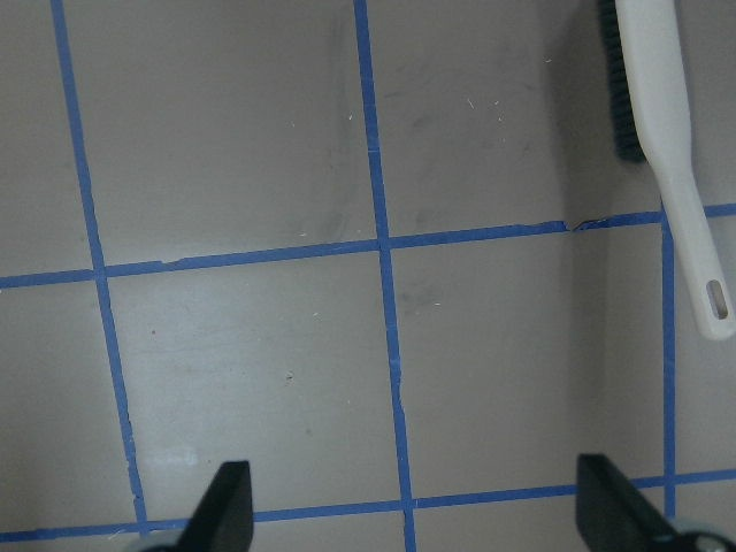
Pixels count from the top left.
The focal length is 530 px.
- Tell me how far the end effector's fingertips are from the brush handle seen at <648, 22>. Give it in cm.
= 36.7
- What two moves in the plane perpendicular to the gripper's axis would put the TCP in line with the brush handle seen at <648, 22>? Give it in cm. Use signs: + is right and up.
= (18.0, 21.4)
